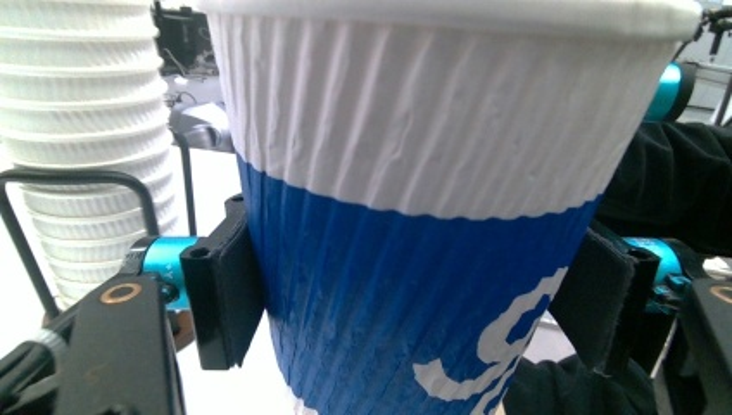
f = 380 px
Operator: Estimate how far from the lens the point at (204, 135) is.
Robot: about 181.3 centimeters
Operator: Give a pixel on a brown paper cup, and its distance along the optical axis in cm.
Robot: I'd need a view that shows the brown paper cup, and this one doesn't.
Operator: I'd like to know which is nearer the camera: the point at (194, 210) or the point at (227, 33).
Robot: the point at (227, 33)
